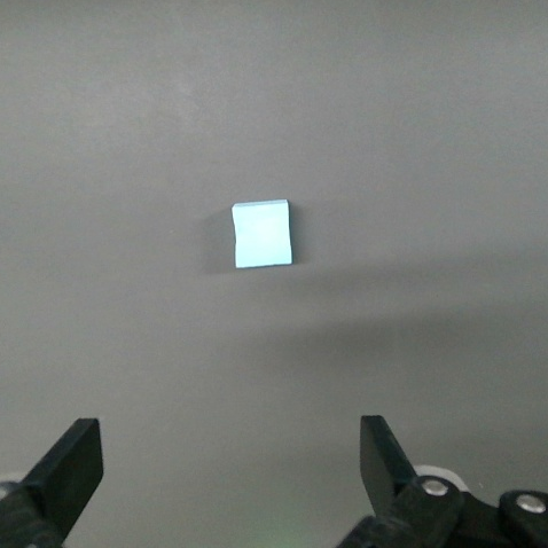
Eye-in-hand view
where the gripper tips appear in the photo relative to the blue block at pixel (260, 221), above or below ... below
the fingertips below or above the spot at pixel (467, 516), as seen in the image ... above
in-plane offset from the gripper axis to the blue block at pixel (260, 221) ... right: 1 centimeter; up: 9 centimeters
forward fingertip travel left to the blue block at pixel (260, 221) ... 30 centimeters
